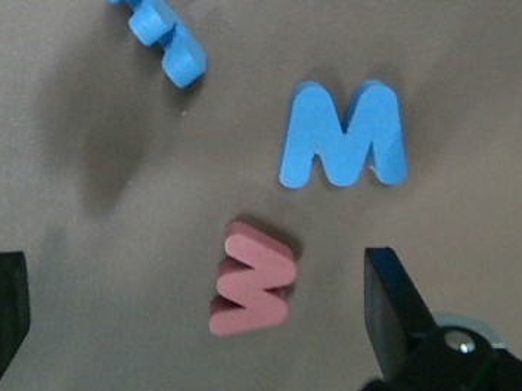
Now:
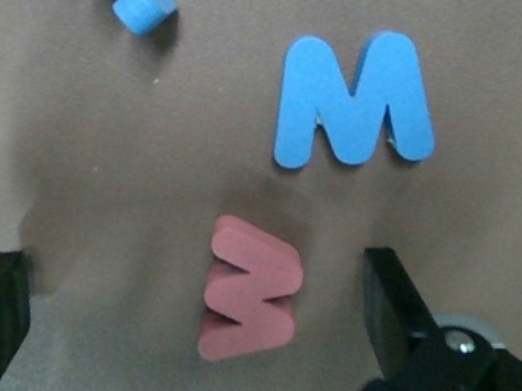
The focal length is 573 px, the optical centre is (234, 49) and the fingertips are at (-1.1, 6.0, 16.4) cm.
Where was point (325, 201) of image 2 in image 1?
[318, 212]
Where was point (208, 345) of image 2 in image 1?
[217, 323]
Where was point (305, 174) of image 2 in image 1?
[304, 192]
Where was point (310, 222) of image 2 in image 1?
[306, 227]
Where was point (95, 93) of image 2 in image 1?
[132, 121]
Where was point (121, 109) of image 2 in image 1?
[154, 136]
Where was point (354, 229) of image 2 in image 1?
[341, 234]
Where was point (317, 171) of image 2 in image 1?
[313, 190]
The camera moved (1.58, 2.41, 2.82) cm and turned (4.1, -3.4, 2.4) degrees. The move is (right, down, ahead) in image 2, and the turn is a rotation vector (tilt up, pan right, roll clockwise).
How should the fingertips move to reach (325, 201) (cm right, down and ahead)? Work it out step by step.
In image 1: (318, 212)
Lens distortion: small
With the camera's turn undone = (318, 212) rotated by (-4.1, 3.4, -2.4) degrees = (363, 255)
Disparity in y = 255 - 201 = 54 px
Pixels from centre = 255 - 49 = 206 px
Depth = (focal length * move down - pixels from centre * move ahead) / disparity = (573 * 2.41 - 206 * 2.82) / 54 = (1380.93 - 580.92) / 54 = 800.01 / 54 = 14.8 cm
Right of the camera = (x - centre x) * depth / focal length = (325 - 234) * 14.8 / 573 = 2.4 cm
Down from the camera = (y - centre y) * depth / focal length = (201 - 49) * 14.8 / 573 = 3.9 cm
Offset = (right, down, depth) - fingertips = (2.4, 3.9, 14.8) - (-1.1, 6.0, 16.4) = (3.5, -2.1, -1.6) cm
Between the fingers? no
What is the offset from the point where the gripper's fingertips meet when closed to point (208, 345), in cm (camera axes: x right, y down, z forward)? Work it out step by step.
In image 1: (217, 323)
Lens distortion: small
With the camera's turn undone = (217, 323) rotated by (-4.1, 3.4, -2.4) degrees = (264, 375)
Disparity in x = 264 - 208 = 56 px
Pixels from centre = 264 - 234 = 30 px
Depth = (focal length * move right - pixels from centre * move ahead) / disparity = (573 * 1.58 - 30 * 2.82) / 56 = (905.34 - 84.6) / 56 = 820.74 / 56 = 14.7 cm
Right of the camera = (x - centre x) * depth / focal length = (208 - 234) * 14.7 / 573 = -0.7 cm
Down from the camera = (y - centre y) * depth / focal length = (345 - 49) * 14.7 / 573 = 7.6 cm
Offset = (right, down, depth) - fingertips = (-0.7, 7.6, 14.7) - (-1.1, 6.0, 16.4) = (0.4, 1.6, -1.7) cm
Between the fingers? maybe
